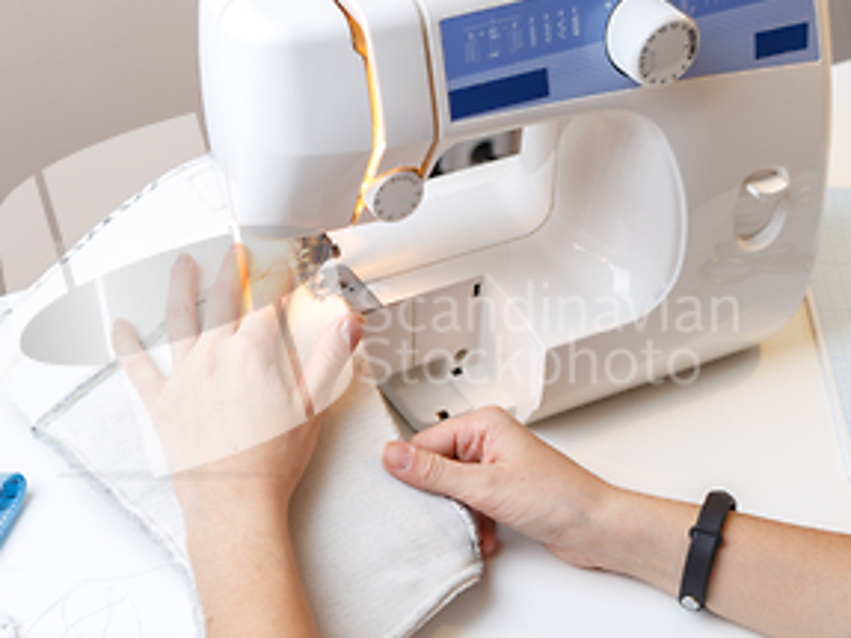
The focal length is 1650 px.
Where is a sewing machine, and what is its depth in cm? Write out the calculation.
Position in the image: (597, 117)
Endpoints: (229, 194), (828, 63)
Size in pixels = sqrt((828 - 229)^2 + (194 - 63)^2) = 613 px
Actual size ≈ 32.5 cm
Depth = focal length * actual size / size in pixels = 1650 * 32.5 / 613 = 87.5 cm
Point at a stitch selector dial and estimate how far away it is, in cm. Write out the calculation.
Position in the image: (650, 40)
Endpoints: (615, 10), (686, 69)
Size in pixels = sqrt((686 - 615)^2 + (69 - 10)^2) = 92 px
Actual size ≈ 4.7 cm
Depth = focal length * actual size / size in pixels = 1650 * 4.7 / 92 = 84.3 cm
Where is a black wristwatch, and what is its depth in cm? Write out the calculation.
Position in the image: (704, 550)
Endpoints: (686, 609), (719, 494)
Size in pixels = sqrt((719 - 686)^2 + (609 - 494)^2) = 120 px
Actual size ≈ 6.0 cm
Depth = focal length * actual size / size in pixels = 1650 * 6.0 / 120 = 82.5 cm
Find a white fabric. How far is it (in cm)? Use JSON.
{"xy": [333, 520], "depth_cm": 84.4}
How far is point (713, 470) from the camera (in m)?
0.917
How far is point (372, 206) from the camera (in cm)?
84.6
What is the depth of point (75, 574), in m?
0.863
